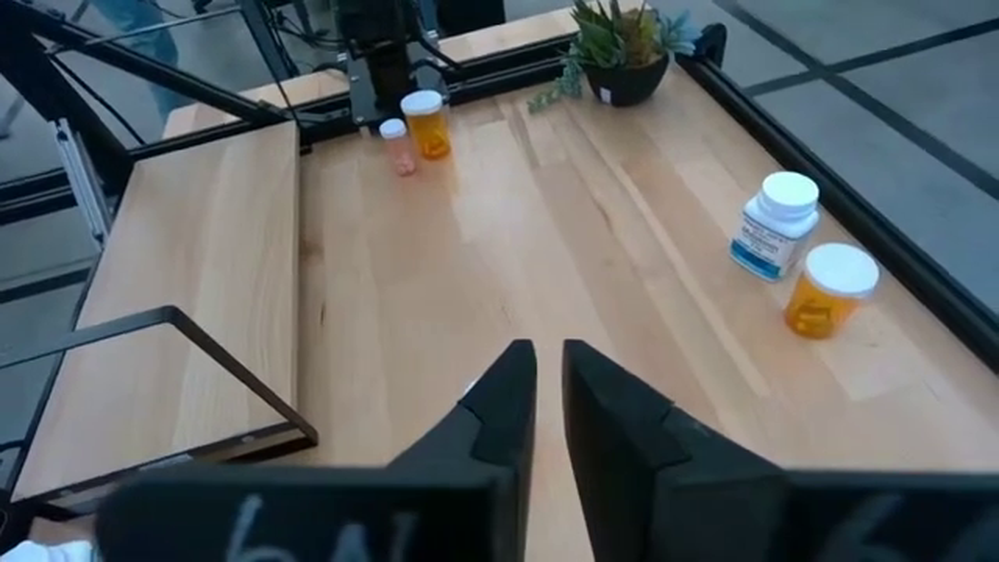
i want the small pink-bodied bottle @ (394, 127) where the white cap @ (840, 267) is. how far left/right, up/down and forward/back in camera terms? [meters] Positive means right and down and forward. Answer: [0.356, 0.156, -0.192]
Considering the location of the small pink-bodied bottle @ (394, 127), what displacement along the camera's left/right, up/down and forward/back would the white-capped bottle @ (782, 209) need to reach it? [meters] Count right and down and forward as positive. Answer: [-0.330, -0.111, 0.164]
